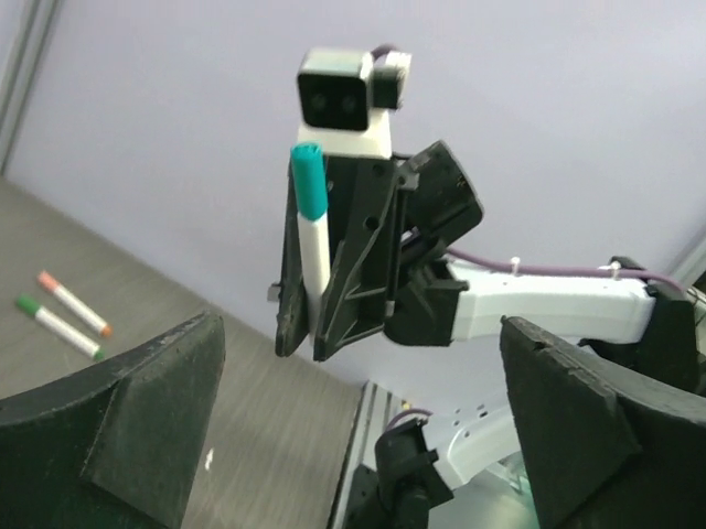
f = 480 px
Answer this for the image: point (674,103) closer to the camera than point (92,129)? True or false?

True

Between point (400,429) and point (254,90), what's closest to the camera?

Point (400,429)

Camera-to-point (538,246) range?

About 72cm

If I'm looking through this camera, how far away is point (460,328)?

About 39cm

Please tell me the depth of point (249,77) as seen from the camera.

About 71cm

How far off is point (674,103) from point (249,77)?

About 60cm

